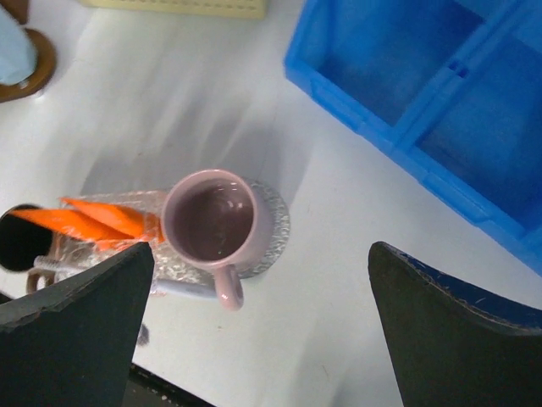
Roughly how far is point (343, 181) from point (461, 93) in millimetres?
152

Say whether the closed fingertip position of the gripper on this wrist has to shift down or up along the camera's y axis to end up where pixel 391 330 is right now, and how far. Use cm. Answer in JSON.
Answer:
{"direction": "down", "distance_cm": 2.5}

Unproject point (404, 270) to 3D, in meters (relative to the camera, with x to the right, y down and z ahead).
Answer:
(0.041, 0.021, 0.113)

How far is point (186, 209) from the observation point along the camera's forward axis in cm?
37.2

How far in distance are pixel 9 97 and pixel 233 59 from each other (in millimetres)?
294

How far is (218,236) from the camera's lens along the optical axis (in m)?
0.406

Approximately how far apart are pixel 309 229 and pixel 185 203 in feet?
0.456

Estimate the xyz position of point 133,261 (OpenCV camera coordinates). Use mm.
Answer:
(-47, 20, 123)

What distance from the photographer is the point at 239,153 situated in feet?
1.438

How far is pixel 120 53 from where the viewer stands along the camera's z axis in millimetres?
486

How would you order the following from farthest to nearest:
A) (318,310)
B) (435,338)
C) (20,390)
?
(318,310) > (435,338) > (20,390)

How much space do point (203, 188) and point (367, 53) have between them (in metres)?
0.264

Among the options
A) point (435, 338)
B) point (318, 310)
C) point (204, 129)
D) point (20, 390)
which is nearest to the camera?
point (20, 390)

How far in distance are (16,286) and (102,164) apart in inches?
7.03

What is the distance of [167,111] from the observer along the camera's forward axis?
0.460 meters

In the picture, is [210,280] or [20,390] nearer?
[20,390]

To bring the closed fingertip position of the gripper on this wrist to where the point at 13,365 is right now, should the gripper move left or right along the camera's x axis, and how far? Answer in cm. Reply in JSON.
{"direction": "left", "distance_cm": 4.1}

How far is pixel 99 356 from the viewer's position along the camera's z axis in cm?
9.7

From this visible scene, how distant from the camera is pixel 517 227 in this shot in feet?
1.097

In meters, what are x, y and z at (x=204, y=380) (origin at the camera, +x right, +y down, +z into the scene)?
(-0.071, 0.188, 0.384)

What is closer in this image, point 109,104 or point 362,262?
point 362,262

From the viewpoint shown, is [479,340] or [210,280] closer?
[479,340]

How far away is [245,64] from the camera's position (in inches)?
18.31

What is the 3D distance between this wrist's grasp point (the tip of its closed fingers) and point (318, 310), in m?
0.264

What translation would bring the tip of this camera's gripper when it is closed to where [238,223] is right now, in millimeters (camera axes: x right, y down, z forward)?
(-32, 5, 257)

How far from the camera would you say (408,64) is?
0.443 meters

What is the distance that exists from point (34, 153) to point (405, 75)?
0.478 metres
